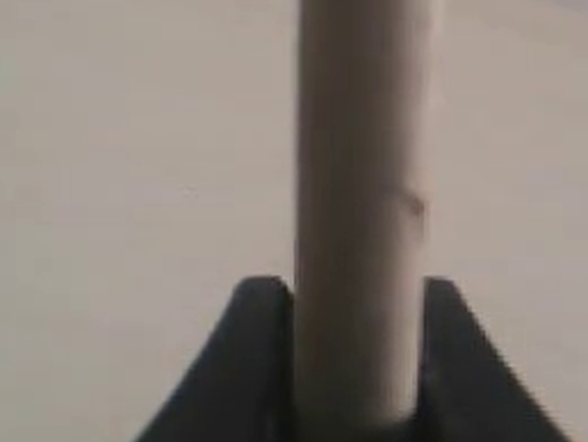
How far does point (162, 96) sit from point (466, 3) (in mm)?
185

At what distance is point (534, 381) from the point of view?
33.6 centimetres

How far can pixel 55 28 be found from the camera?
0.388 metres

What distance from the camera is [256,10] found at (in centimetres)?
44.0

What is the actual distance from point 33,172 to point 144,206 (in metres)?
0.034

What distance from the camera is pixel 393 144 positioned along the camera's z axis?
8.2cm

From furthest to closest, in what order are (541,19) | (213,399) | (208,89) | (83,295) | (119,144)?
(541,19) > (208,89) > (119,144) > (83,295) > (213,399)

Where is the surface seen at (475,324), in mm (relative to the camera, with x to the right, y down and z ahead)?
(17, 10, 107)

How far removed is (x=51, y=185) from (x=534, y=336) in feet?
0.498

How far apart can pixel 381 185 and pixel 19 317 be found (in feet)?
0.737

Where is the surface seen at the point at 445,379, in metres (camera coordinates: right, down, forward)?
(0.013, 0.013, 0.097)

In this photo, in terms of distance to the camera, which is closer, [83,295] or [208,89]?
[83,295]

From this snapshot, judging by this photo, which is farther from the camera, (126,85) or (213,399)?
(126,85)

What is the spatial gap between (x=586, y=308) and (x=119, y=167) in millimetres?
156

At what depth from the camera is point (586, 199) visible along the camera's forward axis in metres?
0.416

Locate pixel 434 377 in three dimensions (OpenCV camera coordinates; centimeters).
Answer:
(1.2, 1.3, 9.7)

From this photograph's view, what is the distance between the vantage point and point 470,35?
1.582ft

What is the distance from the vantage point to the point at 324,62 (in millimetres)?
80

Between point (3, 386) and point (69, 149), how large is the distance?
9.0 cm

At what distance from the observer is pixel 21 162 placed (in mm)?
334

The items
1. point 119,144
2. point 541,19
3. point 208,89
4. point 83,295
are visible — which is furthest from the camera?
point 541,19

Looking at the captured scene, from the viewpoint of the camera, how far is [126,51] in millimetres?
392
